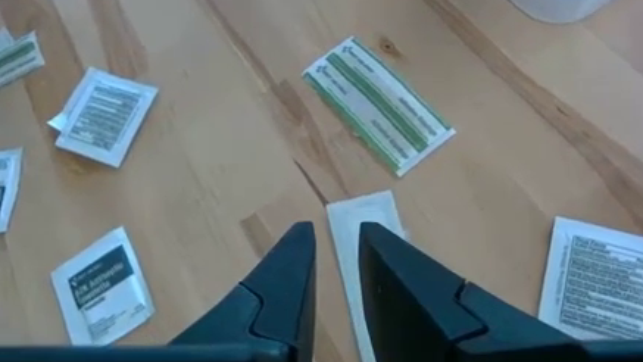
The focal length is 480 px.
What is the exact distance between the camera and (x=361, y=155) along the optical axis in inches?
10.30

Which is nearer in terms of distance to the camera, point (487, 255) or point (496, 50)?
point (487, 255)

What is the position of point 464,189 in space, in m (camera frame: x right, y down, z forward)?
(0.072, 0.004, 0.246)

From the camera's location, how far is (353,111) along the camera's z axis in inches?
10.70

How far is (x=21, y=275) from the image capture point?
270 millimetres

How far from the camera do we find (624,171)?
0.235 m

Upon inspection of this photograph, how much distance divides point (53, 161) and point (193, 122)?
9.5cm

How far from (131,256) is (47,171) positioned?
3.48 inches

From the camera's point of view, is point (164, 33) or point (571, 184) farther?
point (164, 33)

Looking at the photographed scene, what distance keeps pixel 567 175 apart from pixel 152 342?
0.738 feet

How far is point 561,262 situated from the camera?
0.225 m

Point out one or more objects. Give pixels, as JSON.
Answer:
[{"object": "white strip", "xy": [350, 272]}]

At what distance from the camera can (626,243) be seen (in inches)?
8.77

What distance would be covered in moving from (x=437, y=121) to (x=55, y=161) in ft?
0.772

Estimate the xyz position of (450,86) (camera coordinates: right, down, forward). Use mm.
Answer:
(72, -53, 267)

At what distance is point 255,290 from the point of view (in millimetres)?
72

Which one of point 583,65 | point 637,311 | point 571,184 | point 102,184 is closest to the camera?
point 637,311

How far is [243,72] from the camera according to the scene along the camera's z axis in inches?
11.60
